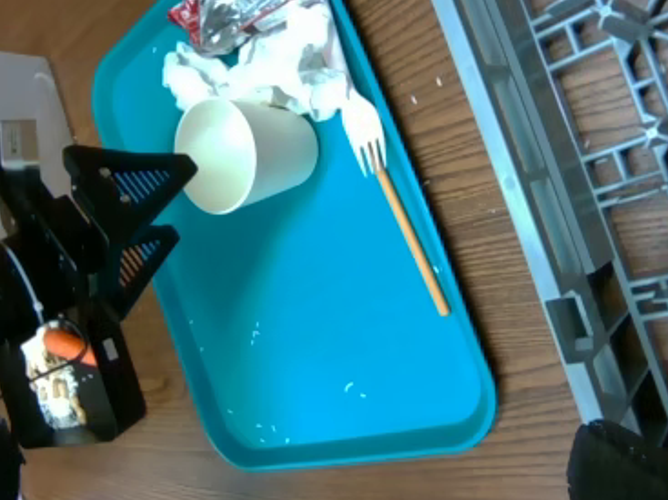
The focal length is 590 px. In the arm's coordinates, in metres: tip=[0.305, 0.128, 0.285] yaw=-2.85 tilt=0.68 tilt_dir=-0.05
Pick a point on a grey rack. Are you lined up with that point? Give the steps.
Grey rack: pixel (583, 262)
Going straight down, the gripper lands at: (619, 209)
Error right in the picture ~ -0.006 m
Error up in the picture ~ -0.019 m
Picture right, in the arm's axes = (cos(yaw), sin(yaw)) = (cos(-2.85), sin(-2.85)) = (-0.958, -0.287)
Picture up, in the arm's axes = (-sin(yaw), cos(yaw)) = (0.287, -0.958)
Move = error right * picture right + error up * picture up = -0.006 * (-0.958, -0.287) + (-0.019) * (0.287, -0.958) = (0.000, 0.020) m
Goal = tip + move = (0.305, 0.128) + (0.000, 0.020) = (0.305, 0.148) m
Distance to move = sqrt(0.000**2 + 0.020**2) = 0.02000 m
Lined up (within 0.02 m)? 0.02000 >= 0.02, so no
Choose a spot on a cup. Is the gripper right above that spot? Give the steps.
Cup: pixel (248, 142)
Going straight down, the gripper lands at: (619, 209)
Error right in the picture ~ -0.197 m
Error up in the picture ~ 0.031 m
Picture right, in the arm's axes = (cos(yaw), sin(yaw)) = (cos(-2.85), sin(-2.85)) = (-0.958, -0.287)
Picture up, in the arm's axes = (-sin(yaw), cos(yaw)) = (0.287, -0.958)
Move = error right * picture right + error up * picture up = -0.197 * (-0.958, -0.287) + 0.031 * (0.287, -0.958) = (0.198, 0.027) m
Goal = tip + move = (0.305, 0.128) + (0.198, 0.027) = (0.503, 0.155) m
Distance to move = sqrt(0.198**2 + 0.027**2) = 0.200 m
Lined up (within 0.02 m)? 0.200 >= 0.02, so no
